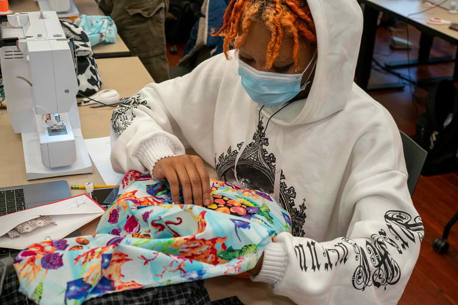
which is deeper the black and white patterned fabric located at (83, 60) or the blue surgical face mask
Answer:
the black and white patterned fabric
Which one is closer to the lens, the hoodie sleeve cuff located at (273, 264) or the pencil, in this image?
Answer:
the hoodie sleeve cuff
